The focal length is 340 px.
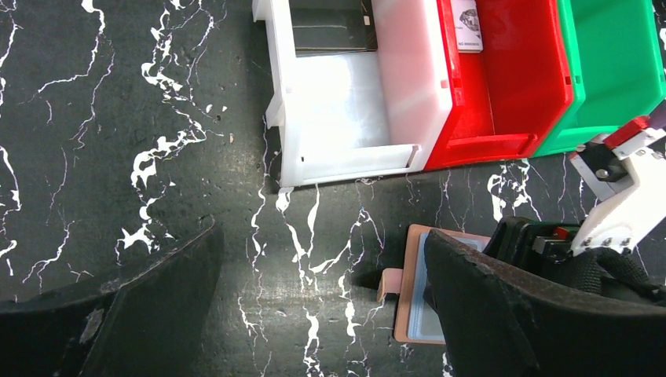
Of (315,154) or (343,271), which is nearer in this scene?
(315,154)

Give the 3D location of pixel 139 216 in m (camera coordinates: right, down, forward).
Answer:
(-0.137, 0.018, 0.246)

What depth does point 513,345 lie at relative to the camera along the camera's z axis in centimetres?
7.9

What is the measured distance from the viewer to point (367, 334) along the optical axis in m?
0.293

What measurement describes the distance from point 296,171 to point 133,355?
170 millimetres

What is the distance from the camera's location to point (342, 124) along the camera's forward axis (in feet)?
0.971

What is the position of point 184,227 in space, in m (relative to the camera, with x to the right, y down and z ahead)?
(-0.107, 0.027, 0.254)

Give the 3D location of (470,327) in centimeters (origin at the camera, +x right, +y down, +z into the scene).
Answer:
(4.3, 4.1, 10.1)

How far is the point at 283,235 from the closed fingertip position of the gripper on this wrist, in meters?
0.133

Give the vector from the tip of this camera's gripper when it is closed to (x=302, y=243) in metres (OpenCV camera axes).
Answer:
(-0.017, 0.025, 0.132)

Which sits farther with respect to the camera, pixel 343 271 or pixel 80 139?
pixel 343 271

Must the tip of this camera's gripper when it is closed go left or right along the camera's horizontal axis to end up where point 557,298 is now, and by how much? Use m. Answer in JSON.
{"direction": "right", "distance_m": 0.052}

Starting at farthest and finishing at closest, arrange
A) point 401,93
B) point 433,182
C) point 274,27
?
point 433,182
point 401,93
point 274,27

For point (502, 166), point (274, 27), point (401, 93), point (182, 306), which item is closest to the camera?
point (182, 306)

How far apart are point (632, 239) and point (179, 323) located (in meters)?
0.249

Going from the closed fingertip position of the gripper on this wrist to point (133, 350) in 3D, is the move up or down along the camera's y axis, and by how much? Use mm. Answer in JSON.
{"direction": "down", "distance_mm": 21}

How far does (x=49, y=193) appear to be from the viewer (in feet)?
0.755

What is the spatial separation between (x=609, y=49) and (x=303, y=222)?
0.359 metres

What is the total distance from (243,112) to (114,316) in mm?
220

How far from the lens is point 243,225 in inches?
10.53

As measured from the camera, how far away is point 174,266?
10.3cm

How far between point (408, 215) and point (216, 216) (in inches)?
6.63

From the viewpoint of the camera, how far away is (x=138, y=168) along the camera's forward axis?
24.8cm

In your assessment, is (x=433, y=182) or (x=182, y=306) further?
(x=433, y=182)

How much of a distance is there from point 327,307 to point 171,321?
197mm

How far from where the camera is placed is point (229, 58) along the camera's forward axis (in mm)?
273

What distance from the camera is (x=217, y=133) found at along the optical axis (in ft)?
0.873
